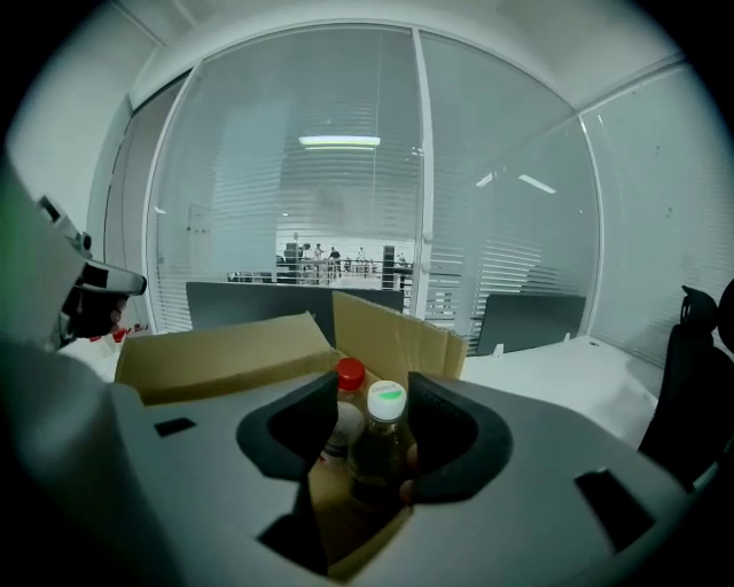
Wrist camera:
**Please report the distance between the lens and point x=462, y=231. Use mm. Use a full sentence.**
Measured from the camera, point x=462, y=231 is 527 mm away.

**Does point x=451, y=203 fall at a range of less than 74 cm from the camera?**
Yes.

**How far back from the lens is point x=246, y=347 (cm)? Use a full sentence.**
Looking through the camera, point x=246, y=347 is about 20.1 cm away.

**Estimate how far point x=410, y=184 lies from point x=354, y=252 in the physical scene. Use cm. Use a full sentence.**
The vector from point x=354, y=252 to point x=410, y=184 has a length of 29.7 cm.

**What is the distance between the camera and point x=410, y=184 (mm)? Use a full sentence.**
From the lens, point x=410, y=184 is about 515 mm away.

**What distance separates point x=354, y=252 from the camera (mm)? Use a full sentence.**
Relative to the camera, point x=354, y=252 sits at a depth of 566 mm.

